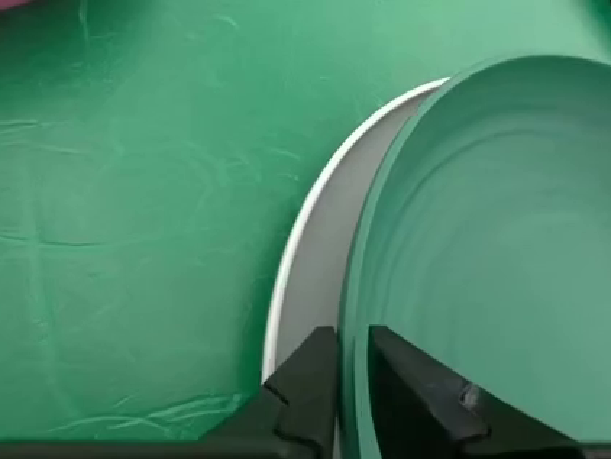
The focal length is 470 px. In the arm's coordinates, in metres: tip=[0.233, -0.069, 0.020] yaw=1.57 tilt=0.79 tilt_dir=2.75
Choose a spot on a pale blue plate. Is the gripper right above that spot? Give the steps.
Pale blue plate: pixel (306, 296)
Spot straight below the gripper: (297, 364)
Error right in the picture ~ 0.000 m
Error up in the picture ~ 0.019 m
Picture right, in the arm's axes = (cos(yaw), sin(yaw)) = (cos(1.57), sin(1.57)) = (0.001, 1.000)
Picture up, in the arm's axes = (-sin(yaw), cos(yaw)) = (-1.000, 0.001)
Move = error right * picture right + error up * picture up = 0.000 * (0.001, 1.000) + 0.019 * (-1.000, 0.001) = (-0.019, 0.000) m
Target = tip + move = (0.233, -0.069) + (-0.019, 0.000) = (0.214, -0.069) m
Length of the move = sqrt((-0.019)**2 + 0.000**2) = 0.019 m
Lined up (within 0.02 m)? 0.019 < 0.02, so yes
